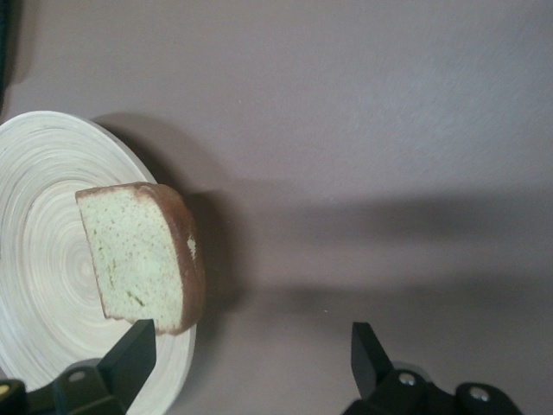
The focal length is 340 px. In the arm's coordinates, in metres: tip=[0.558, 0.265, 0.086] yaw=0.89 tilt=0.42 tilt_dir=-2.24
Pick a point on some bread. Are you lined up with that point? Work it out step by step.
Bread: pixel (143, 259)
Spot straight below the gripper: (312, 276)
Error right in the image ≈ -0.108 m
Error up in the image ≈ 0.016 m
Image right, in the arm's axes = (cos(yaw), sin(yaw)) = (cos(0.89), sin(0.89)) = (0.629, 0.777)
Image up, in the arm's axes = (-sin(yaw), cos(yaw)) = (-0.777, 0.629)
Move = error right · image right + error up · image up = -0.108 · (0.629, 0.777) + 0.016 · (-0.777, 0.629) = (-0.080, -0.074) m
Target = tip + move = (0.558, 0.265) + (-0.080, -0.074) = (0.478, 0.191) m
Length of the move = √((-0.080)² + (-0.074)²) = 0.109 m
Lined up (within 0.02 m)? 0.109 ≥ 0.02, so no
